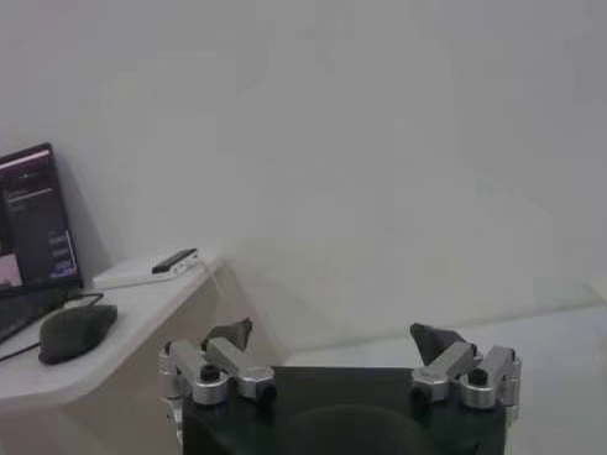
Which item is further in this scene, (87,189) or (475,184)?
(87,189)

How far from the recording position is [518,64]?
525mm

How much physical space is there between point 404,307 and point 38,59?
2.318ft

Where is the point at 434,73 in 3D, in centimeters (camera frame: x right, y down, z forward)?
(17.9, -21.0, 54.8)

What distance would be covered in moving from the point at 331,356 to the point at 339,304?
8.5 cm

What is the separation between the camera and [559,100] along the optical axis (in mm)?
525

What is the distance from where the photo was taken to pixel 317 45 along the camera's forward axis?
22.46 inches

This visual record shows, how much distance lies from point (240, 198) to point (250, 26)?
0.25 metres

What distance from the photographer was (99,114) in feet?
2.18

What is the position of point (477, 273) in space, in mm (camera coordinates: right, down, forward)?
(265, 70, 607)

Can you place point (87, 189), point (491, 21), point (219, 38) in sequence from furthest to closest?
point (87, 189)
point (219, 38)
point (491, 21)

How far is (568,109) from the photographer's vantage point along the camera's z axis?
526mm

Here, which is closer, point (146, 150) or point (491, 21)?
point (491, 21)

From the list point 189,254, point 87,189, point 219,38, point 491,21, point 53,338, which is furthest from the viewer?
point 87,189

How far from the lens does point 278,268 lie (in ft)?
2.20

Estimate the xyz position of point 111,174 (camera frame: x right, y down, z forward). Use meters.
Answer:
(-0.319, -0.087, 0.687)

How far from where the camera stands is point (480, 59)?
533 mm

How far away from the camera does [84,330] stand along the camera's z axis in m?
0.43

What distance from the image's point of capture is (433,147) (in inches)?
22.58

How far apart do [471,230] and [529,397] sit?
0.767 feet

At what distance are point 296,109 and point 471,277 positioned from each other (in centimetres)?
36.6

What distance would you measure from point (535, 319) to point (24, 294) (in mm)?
847
